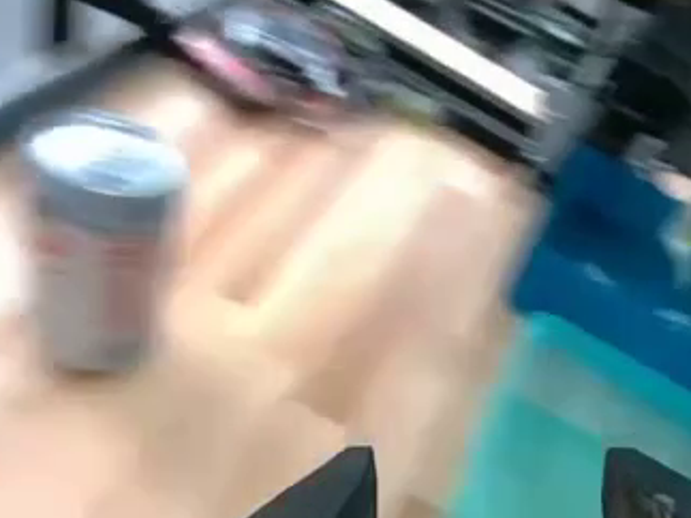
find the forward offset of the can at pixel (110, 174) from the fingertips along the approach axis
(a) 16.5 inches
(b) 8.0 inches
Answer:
(b)
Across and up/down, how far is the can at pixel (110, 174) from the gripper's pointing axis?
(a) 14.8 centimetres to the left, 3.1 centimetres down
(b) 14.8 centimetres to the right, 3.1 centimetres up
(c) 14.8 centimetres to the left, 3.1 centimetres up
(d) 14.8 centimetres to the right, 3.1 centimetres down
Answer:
(c)
